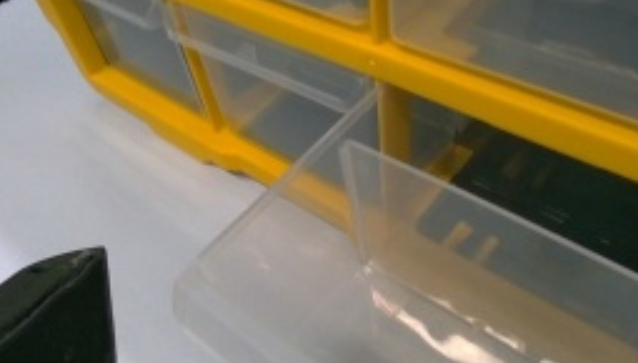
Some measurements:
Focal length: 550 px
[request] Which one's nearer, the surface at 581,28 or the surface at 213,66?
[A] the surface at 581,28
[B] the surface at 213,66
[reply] [A] the surface at 581,28
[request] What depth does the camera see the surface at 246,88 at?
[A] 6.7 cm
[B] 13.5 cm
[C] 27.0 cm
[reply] [C] 27.0 cm
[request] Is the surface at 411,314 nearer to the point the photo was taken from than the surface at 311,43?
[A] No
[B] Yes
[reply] [A] No
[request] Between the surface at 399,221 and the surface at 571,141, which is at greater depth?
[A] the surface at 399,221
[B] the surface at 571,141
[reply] [A] the surface at 399,221
